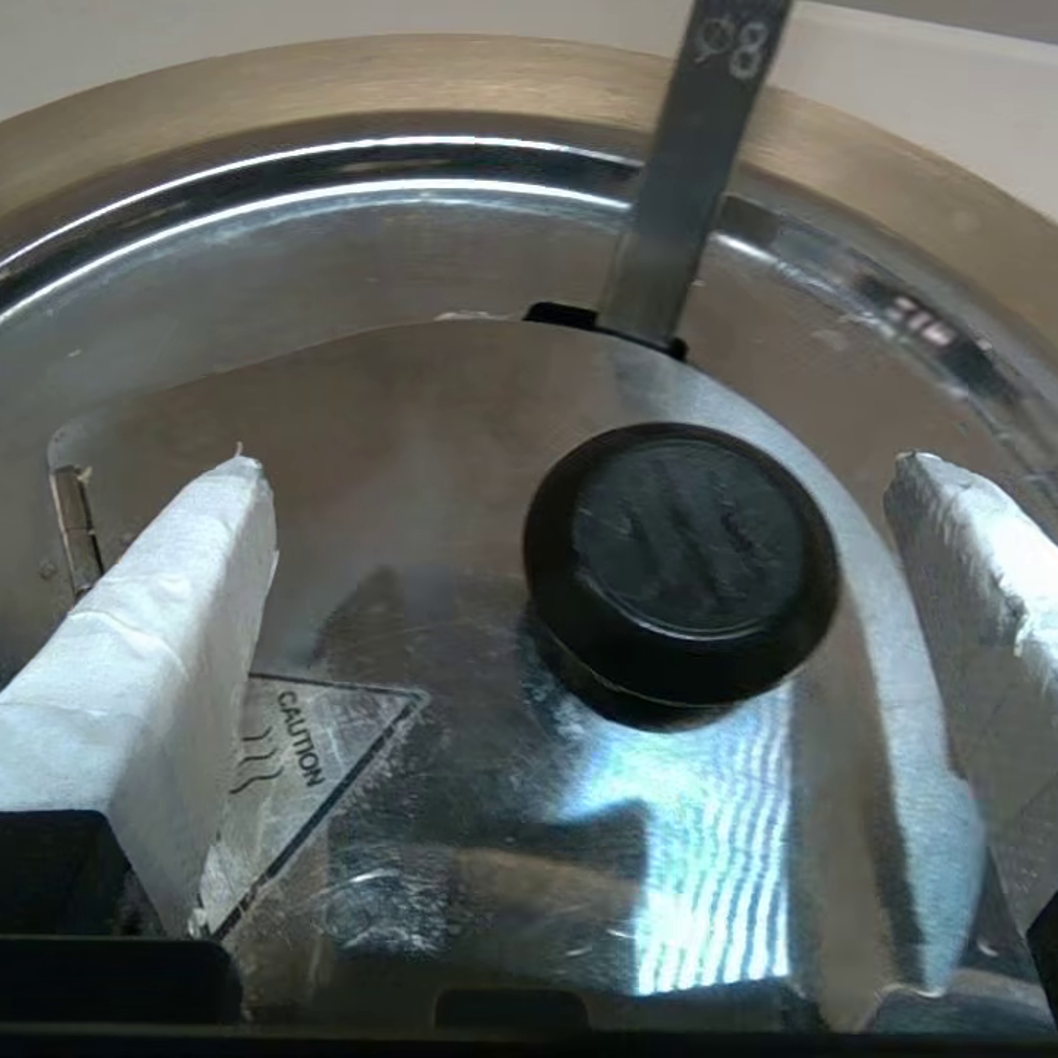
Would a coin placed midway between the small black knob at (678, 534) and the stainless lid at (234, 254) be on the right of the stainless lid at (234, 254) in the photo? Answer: yes
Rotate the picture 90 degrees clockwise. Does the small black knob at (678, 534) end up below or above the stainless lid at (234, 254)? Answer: below
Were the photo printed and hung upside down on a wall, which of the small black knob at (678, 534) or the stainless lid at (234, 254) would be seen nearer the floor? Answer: the stainless lid
